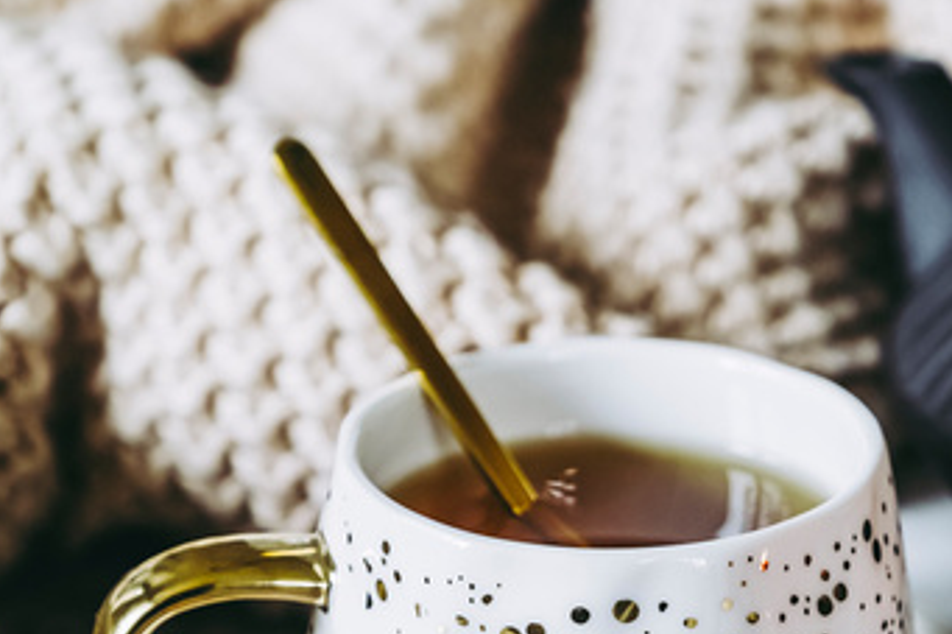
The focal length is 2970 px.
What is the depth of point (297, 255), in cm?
53.2
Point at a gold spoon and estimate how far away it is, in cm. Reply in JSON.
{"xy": [408, 330], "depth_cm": 45.1}
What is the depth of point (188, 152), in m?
0.539
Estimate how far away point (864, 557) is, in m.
0.438
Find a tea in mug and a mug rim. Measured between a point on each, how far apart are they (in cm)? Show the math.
Tea in mug: pixel (607, 495), depth ≈ 47.3 cm
Mug rim: pixel (584, 353), depth ≈ 48.3 cm
Offset in the image plane ≈ 2.4 cm
Depth offset = 48.3 - 47.3 = 1.0 cm
Straight-line distance = sqrt(offset in the image plane^2 + depth offset^2) = sqrt(2.4^2 + 1.0^2) = 2.6 cm
